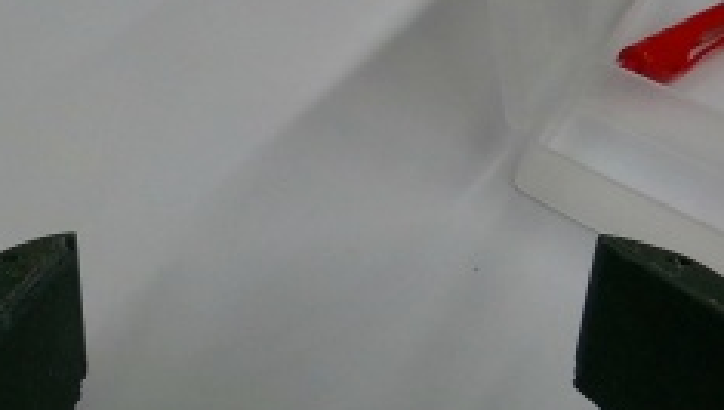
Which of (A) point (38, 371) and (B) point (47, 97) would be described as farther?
(B) point (47, 97)

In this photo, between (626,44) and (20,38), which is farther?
(626,44)

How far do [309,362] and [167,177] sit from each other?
0.07 m

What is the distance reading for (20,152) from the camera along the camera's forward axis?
0.19 metres

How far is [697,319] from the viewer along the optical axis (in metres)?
0.08

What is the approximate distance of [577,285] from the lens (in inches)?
7.17

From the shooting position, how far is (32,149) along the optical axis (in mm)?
191

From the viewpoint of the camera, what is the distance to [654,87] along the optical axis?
0.23m

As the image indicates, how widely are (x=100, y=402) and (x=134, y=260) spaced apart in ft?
0.13

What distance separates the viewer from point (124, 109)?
20.4 cm

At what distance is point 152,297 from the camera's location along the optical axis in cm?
16.6

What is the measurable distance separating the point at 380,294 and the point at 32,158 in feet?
0.36

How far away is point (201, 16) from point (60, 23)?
0.05m

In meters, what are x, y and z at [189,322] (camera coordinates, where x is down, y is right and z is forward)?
(0.030, -0.043, 0.163)

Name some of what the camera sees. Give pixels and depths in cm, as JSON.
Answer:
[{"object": "box", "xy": [685, 183], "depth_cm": 20.8}]

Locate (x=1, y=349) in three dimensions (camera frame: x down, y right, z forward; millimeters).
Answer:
(15, -38, 67)

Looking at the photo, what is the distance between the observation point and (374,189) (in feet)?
0.64

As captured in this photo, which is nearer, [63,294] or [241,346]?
[63,294]
